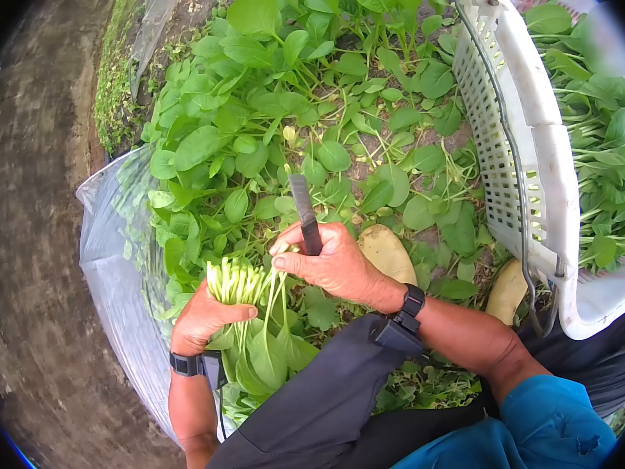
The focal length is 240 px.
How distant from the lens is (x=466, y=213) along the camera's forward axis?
1.221 ft

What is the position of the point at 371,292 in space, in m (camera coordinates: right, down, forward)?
(0.070, 0.070, 0.276)

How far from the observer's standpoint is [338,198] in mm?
478

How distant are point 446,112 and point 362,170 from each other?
203mm

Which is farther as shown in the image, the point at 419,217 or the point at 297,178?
the point at 419,217

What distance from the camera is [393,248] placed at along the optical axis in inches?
17.02

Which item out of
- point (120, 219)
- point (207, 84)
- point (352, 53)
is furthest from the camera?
point (120, 219)

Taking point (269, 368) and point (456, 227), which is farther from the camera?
point (456, 227)

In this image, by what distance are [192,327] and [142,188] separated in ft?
3.130

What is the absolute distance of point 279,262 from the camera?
0.283m

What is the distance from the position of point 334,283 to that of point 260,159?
1.021 feet

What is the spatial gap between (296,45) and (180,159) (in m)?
0.279

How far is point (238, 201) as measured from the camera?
47.3cm

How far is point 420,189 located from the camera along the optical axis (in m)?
0.412

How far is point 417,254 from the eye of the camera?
44.9 cm

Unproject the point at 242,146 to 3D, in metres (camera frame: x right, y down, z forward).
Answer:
(-0.124, -0.155, 0.391)

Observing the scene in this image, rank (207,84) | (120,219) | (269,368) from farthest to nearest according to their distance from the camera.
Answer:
(120,219) > (207,84) > (269,368)

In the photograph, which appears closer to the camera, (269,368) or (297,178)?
(297,178)

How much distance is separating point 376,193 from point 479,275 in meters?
0.279

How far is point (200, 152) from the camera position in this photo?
35.9 centimetres

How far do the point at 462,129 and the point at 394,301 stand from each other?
0.342m

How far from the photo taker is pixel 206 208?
611 mm

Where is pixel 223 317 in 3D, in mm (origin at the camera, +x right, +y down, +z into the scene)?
(-119, 112, 294)
